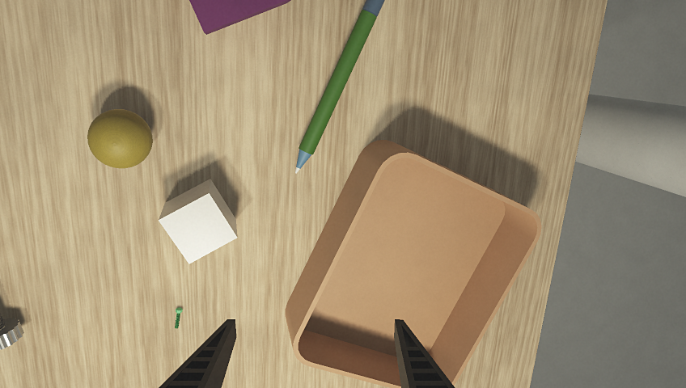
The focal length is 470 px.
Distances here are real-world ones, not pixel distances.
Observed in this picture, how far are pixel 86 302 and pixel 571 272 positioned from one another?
1.635 meters

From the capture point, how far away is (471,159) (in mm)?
407

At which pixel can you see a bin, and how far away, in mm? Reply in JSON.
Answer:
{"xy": [407, 267], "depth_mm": 420}

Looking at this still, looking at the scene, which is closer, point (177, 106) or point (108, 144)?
point (108, 144)

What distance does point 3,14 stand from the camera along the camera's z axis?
29.8cm

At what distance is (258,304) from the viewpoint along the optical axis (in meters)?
0.399

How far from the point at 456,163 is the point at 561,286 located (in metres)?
1.459

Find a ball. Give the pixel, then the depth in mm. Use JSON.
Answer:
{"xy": [120, 138], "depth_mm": 299}

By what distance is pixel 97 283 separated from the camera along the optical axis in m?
0.362

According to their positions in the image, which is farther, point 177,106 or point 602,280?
point 602,280

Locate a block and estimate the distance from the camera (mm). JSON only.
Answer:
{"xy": [198, 221], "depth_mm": 327}

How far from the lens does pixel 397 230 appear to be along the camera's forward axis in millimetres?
407

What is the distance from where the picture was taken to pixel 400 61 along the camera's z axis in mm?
368

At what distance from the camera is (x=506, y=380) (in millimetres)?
493

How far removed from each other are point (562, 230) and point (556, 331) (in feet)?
1.311

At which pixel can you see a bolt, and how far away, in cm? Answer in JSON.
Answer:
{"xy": [178, 316], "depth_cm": 38.1}

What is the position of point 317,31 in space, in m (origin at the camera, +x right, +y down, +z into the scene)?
(-0.019, -0.119, 0.346)

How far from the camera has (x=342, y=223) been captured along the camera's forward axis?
1.175 ft

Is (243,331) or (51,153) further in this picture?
(243,331)

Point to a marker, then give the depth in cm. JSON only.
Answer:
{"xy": [338, 80], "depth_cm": 34.8}

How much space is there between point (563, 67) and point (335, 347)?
1.021 ft

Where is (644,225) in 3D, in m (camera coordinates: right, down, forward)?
(1.064, 0.113, 1.661)
